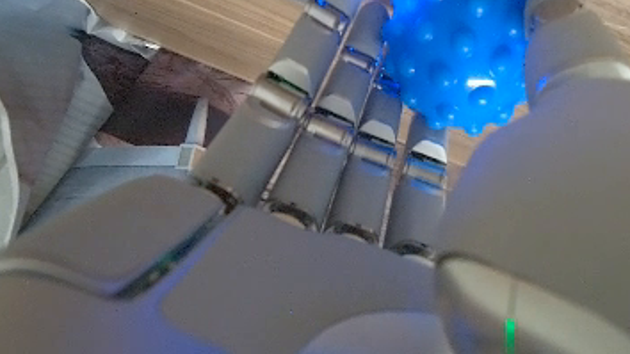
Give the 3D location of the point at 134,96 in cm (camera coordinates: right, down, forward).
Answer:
(-20.4, -8.9, 50.5)

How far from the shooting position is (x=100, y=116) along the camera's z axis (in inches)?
20.20

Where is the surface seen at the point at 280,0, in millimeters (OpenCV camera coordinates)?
(-20, -104, 253)

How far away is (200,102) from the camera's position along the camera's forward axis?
0.50 metres

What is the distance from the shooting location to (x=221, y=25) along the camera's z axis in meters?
0.35

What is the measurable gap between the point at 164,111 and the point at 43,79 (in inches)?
4.29

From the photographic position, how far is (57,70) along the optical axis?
1.530 ft

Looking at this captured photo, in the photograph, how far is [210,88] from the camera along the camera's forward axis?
501mm

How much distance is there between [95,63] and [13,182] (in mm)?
195

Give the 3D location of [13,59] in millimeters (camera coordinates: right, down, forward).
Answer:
(-274, -104, 421)

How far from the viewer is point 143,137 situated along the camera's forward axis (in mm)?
484

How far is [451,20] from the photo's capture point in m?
0.11

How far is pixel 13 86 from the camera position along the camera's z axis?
1.356ft

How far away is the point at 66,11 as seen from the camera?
472 millimetres
